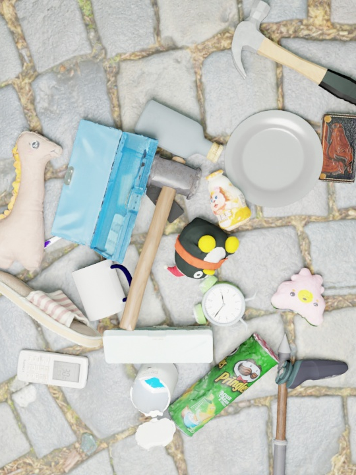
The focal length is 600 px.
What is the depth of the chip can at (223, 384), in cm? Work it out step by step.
Opposite edges: (175, 423), (268, 345)
Real size across the line of sight ≈ 22.5 cm
Size in pixels = √((268 − 175)² + (423 − 345)²) = 121 px
Depth = focal length × real size ÷ size in pixels = 600 × 22.5 ÷ 121 = 111.6 cm
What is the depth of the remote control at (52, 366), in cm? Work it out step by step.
Opposite edges: (17, 364), (87, 373)
Real size across the line of sight ≈ 13.6 cm
Size in pixels = √((87 − 17)² + (373 − 364)²) = 71 px
Depth = focal length × real size ÷ size in pixels = 600 × 13.6 ÷ 71 = 114.9 cm
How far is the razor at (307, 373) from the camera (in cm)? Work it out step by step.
Opposite edges: (277, 375), (347, 370)
Real size across the line of sight ≈ 12.8 cm
Size in pixels = √((347 − 277)² + (375 − 370)²) = 70 px
Depth = focal length × real size ÷ size in pixels = 600 × 12.8 ÷ 70 = 109.7 cm
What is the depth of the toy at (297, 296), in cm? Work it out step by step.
Opposite edges: (271, 296), (323, 320)
Real size across the line of sight ≈ 10.4 cm
Size in pixels = √((323 − 271)² + (320 − 296)²) = 57 px
Depth = focal length × real size ÷ size in pixels = 600 × 10.4 ÷ 57 = 109.5 cm
